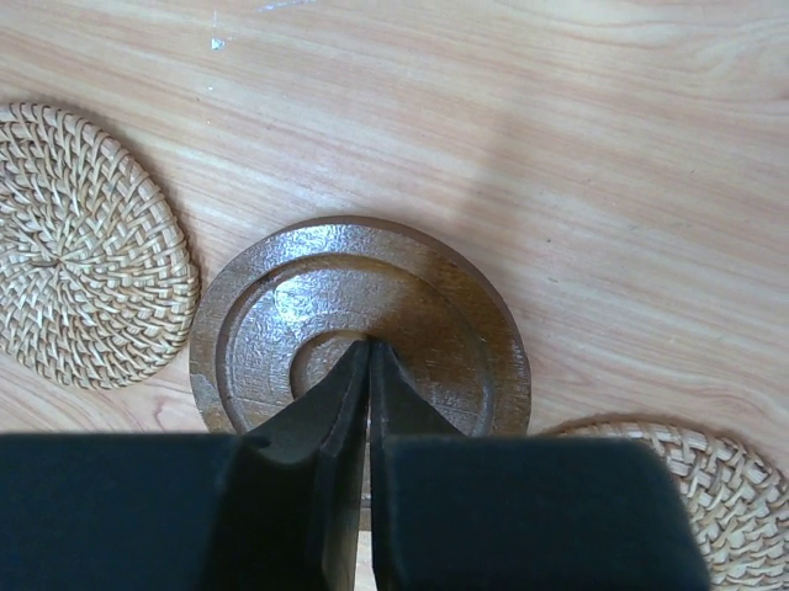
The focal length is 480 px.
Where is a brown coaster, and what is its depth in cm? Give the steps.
Position in the image: (329, 282)
Edge pixels: (195, 322), (516, 327)
Size in pixels = √((516 - 195)² + (327 - 322)²) = 321 px
Actual size ≈ 10.0 cm
Distance from the camera = focal length × actual size / size in pixels = 480 × 10.0 / 321 = 15.0 cm
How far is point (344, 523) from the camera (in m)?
0.073
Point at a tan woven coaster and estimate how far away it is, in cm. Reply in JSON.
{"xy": [100, 286], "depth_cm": 16.0}
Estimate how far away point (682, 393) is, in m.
0.141
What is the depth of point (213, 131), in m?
0.141
